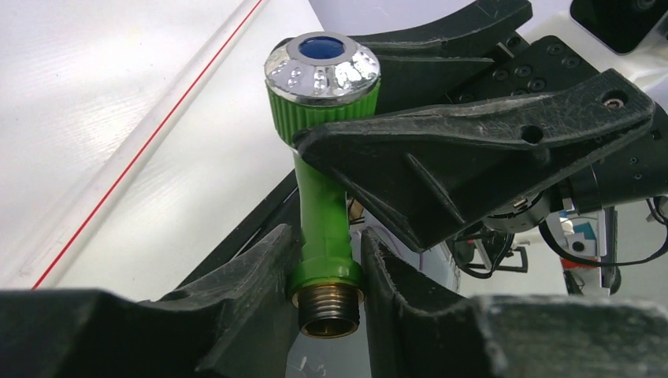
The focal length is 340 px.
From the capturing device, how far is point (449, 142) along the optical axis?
0.117 metres

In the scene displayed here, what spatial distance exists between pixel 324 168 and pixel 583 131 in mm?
91

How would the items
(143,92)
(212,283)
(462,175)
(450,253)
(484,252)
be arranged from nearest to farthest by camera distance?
(212,283) < (462,175) < (143,92) < (450,253) < (484,252)

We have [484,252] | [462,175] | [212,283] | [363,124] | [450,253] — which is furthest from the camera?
[484,252]

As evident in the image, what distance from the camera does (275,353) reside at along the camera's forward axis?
10.6 centimetres

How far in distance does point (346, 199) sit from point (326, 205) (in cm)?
1.2

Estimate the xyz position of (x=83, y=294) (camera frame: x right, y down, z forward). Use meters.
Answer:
(-0.026, 0.010, 0.034)

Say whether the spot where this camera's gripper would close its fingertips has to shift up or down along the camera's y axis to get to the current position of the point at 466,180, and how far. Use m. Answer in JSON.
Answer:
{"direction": "up", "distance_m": 0.021}

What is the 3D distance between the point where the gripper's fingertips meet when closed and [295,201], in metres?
0.379

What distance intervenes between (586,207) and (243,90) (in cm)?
44.1

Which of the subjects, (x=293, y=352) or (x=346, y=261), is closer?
(x=346, y=261)

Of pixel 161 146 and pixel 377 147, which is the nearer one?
pixel 377 147

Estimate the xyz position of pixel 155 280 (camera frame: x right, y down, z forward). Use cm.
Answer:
(-17.6, 8.5, 32.7)

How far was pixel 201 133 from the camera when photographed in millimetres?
417

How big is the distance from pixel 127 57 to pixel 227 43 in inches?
6.39

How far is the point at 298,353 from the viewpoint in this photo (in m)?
0.443

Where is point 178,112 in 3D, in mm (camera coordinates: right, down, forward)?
(-187, -94, 396)

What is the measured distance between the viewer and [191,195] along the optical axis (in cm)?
38.3

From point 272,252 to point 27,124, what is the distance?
0.299 meters

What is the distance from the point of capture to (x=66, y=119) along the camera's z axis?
0.301 metres

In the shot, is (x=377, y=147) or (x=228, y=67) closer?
(x=377, y=147)

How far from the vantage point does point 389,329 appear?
6.3cm

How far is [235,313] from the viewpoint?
68mm

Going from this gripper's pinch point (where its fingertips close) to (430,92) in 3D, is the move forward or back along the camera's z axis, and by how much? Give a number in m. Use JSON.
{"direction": "forward", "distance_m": 0.020}

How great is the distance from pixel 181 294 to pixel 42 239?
0.273 m

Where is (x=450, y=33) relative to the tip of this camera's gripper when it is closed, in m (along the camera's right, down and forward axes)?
(0.055, -0.089, 0.005)

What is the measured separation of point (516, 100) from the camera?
0.128 metres
